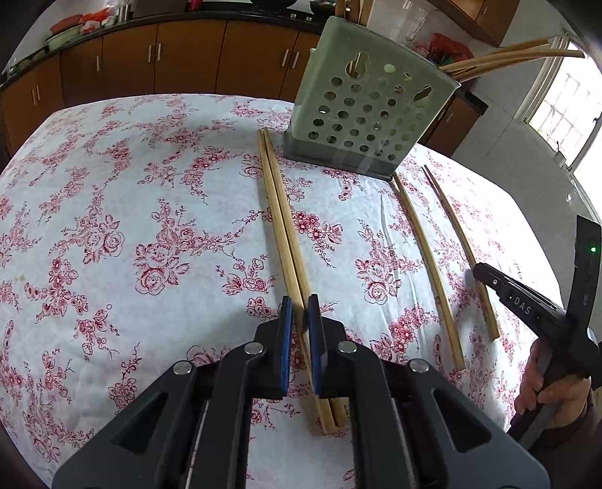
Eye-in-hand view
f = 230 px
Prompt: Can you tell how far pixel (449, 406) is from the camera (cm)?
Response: It's about 4.2 cm away.

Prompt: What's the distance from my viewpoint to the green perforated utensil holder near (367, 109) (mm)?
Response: 171 mm.

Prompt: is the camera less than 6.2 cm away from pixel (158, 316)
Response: no

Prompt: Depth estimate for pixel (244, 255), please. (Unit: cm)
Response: 14.3 cm.

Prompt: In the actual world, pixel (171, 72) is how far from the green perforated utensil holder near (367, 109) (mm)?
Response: I get 1306 mm.

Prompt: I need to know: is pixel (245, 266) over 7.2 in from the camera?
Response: no

